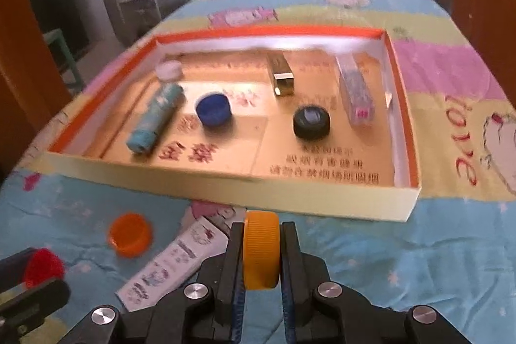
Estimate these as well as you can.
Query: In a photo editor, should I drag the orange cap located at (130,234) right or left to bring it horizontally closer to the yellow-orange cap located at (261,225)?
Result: right
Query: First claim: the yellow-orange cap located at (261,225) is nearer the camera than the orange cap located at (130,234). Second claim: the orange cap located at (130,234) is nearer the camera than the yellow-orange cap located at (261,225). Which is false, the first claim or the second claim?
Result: the second claim
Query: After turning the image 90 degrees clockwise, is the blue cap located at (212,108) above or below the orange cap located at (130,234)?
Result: below
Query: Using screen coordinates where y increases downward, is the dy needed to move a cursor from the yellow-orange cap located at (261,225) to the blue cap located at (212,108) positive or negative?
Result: negative
